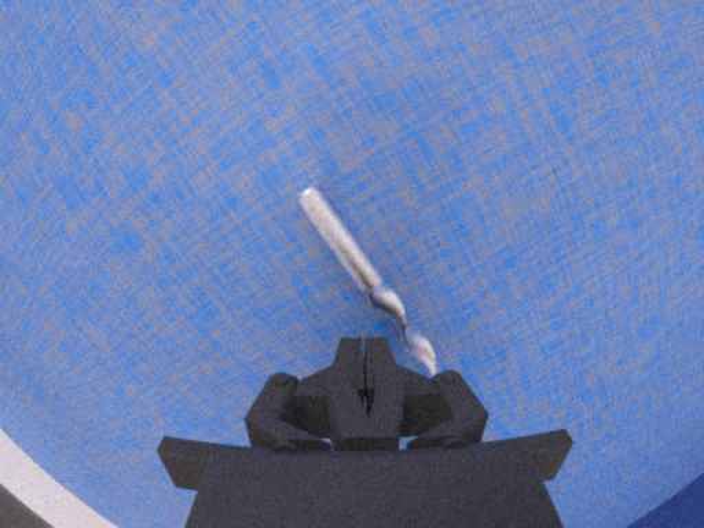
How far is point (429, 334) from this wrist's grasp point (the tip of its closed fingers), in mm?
25

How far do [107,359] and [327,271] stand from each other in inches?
4.20

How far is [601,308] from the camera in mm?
119

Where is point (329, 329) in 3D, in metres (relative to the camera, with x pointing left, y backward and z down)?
(0.008, -0.120, 0.022)

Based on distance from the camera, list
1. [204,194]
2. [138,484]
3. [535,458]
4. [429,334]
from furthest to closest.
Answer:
[138,484]
[429,334]
[204,194]
[535,458]

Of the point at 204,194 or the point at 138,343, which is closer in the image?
the point at 204,194

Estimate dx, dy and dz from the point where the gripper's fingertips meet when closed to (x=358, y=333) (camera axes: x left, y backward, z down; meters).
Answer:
(0.002, -0.004, -0.008)

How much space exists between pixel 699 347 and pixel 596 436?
0.080 m

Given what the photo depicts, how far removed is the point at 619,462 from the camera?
17.0cm

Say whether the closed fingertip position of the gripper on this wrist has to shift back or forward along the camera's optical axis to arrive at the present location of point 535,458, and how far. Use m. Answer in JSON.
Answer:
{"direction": "back", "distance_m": 0.050}

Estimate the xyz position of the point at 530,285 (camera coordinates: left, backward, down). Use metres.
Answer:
(-0.062, -0.114, 0.007)

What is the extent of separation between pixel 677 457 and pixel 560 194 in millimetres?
288

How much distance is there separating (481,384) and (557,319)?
39 millimetres

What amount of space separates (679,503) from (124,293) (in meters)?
0.516

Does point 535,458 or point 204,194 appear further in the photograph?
point 204,194

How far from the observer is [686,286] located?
11.6 cm

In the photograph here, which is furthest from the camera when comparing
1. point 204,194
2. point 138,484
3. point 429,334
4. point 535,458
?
point 138,484

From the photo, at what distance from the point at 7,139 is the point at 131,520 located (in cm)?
27.6

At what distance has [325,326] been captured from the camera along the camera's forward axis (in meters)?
0.119

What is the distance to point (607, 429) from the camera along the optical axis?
151 mm

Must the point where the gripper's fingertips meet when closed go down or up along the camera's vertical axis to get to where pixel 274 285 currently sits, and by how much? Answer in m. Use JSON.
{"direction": "up", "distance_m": 0.024}

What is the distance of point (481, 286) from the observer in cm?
11.4

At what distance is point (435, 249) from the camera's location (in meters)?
0.109

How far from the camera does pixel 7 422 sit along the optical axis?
15.8 cm

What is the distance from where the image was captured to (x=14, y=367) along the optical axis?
0.439 feet

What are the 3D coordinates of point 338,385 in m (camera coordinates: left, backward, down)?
(0.003, -0.087, 0.030)
